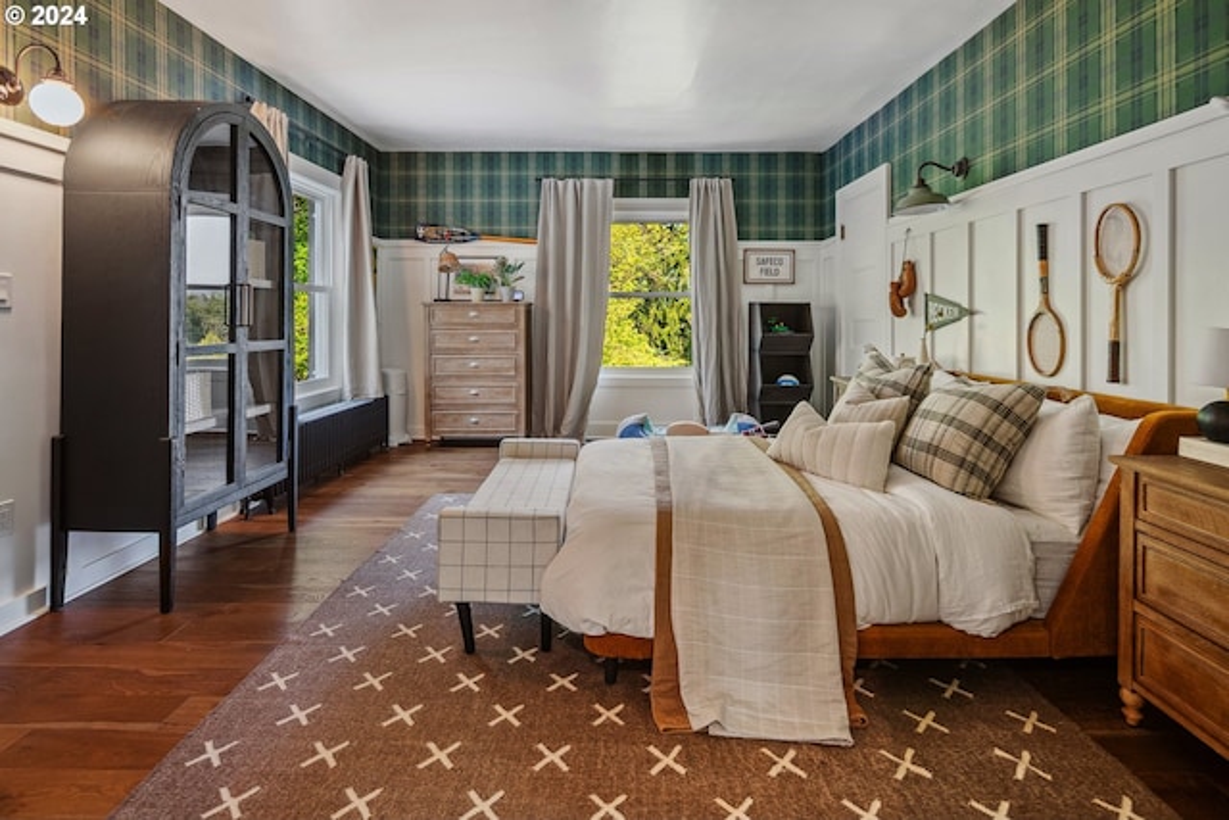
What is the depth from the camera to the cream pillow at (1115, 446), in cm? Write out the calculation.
Opposite edges: (1109, 415), (1096, 508)
True size parallel to the image plane ≈ 28.7 cm
Size in pixels = √((1109 - 1096)² + (508 - 415)²) = 94 px
Focal length ≈ 800 px
Depth = focal length × true size / size in pixels = 800 × 28.7 / 94 = 244.3 cm
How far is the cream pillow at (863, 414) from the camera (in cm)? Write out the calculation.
Opposite edges: (837, 404), (907, 419)
True size parallel to the image plane ≈ 27.2 cm
Size in pixels = √((907 - 837)² + (419 - 404)²) = 72 px
Depth = focal length × true size / size in pixels = 800 × 27.2 / 72 = 302.2 cm
